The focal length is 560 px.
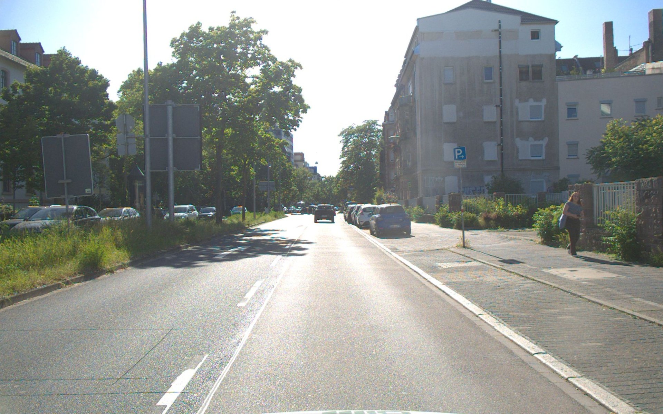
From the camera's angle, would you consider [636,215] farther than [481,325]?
Yes

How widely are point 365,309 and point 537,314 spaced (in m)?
2.45

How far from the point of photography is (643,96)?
53.2 metres

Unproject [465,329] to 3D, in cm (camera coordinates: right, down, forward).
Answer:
(162, 152, 702)

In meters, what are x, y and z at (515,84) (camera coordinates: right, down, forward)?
(17.58, -11.19, 54.96)

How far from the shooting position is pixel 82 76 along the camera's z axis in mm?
40230

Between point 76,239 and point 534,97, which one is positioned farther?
point 534,97

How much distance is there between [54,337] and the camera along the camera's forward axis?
6.54 meters

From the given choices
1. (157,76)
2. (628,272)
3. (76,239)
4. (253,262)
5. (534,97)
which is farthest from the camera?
(534,97)

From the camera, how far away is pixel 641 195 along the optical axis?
1297 cm

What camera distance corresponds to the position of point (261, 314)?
778 centimetres

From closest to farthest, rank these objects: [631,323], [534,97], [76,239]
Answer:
[631,323] < [76,239] < [534,97]

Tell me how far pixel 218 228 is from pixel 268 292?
17.5m

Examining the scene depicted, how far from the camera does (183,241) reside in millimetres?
19816

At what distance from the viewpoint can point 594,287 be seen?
9464 mm

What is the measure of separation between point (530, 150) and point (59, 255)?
1991 inches

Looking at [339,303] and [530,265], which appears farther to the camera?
[530,265]

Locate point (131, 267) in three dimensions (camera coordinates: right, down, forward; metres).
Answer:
(-5.05, 1.50, 13.72)

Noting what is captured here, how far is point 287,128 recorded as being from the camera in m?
31.1

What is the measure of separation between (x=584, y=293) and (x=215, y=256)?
1049 centimetres

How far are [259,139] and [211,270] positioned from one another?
24.2 metres

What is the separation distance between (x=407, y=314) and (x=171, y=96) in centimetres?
2307

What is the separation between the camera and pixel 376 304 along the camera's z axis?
8731mm
